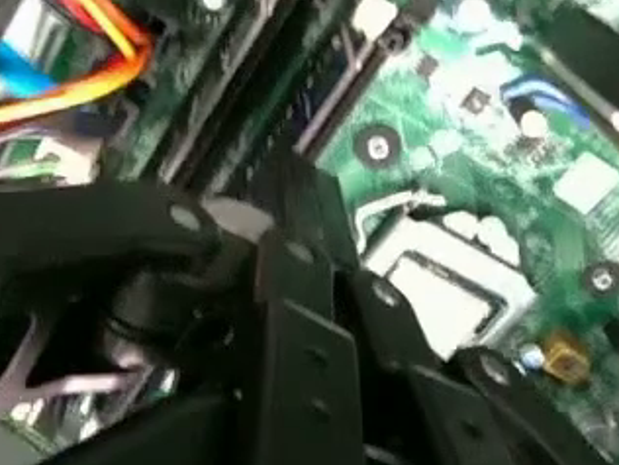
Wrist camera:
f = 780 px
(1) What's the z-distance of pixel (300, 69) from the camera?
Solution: About 18.4 cm
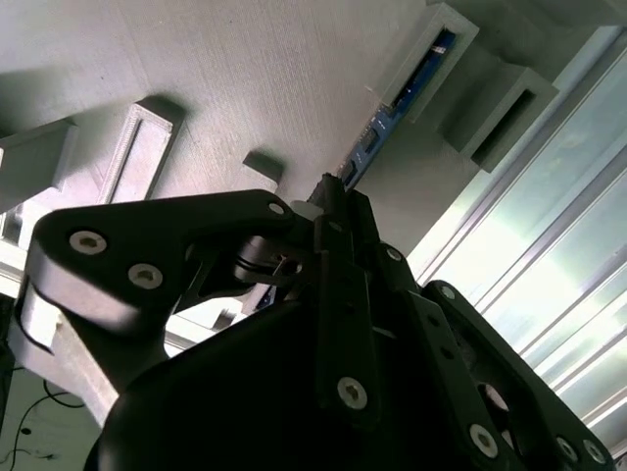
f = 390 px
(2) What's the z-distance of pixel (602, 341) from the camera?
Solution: About 21.8 cm
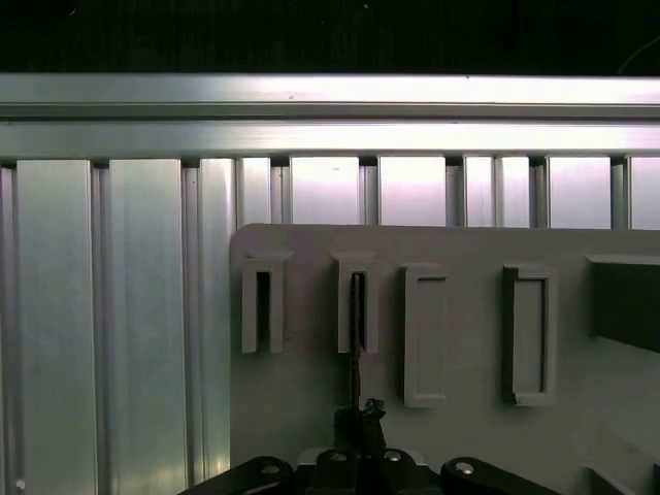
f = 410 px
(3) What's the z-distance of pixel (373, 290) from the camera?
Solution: About 15.6 cm
